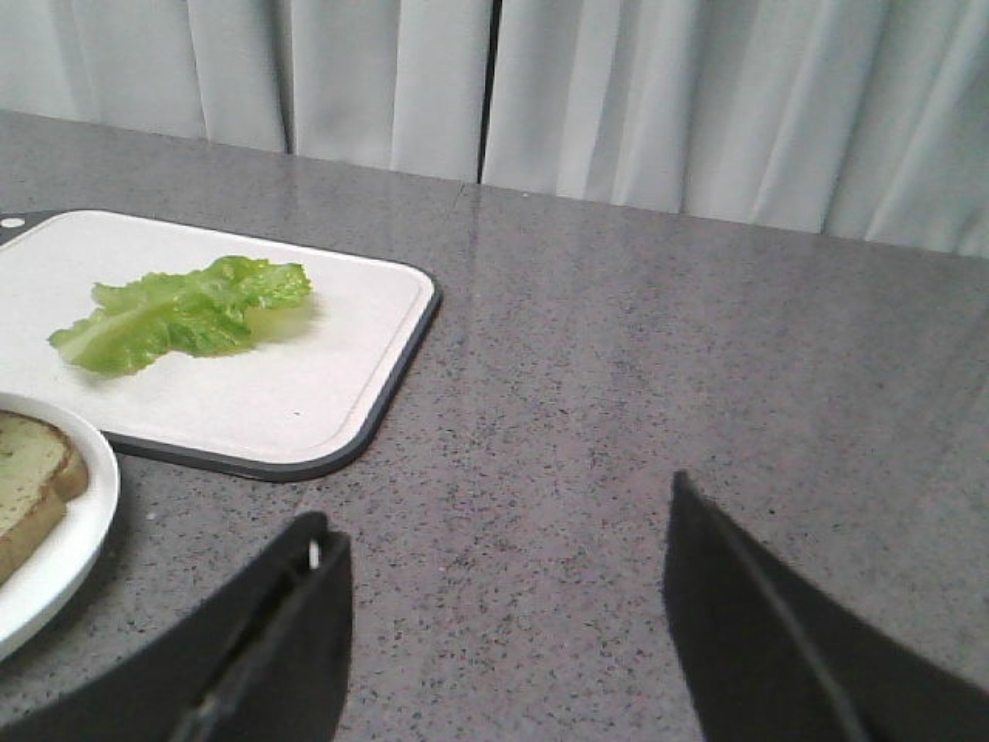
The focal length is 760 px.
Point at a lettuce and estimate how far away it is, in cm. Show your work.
Pixel: (186, 309)
Edge pixels: (52, 344), (311, 287)
Span in the image = sqrt((311 - 52)**2 + (344 - 287)**2) = 265 px
True span ~ 14.8 cm
Depth = focal length * true span / span in the image = 760 * 14.8 / 265 = 42.4 cm
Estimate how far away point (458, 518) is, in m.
0.373
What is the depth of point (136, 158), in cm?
71.1
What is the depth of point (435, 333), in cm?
51.4
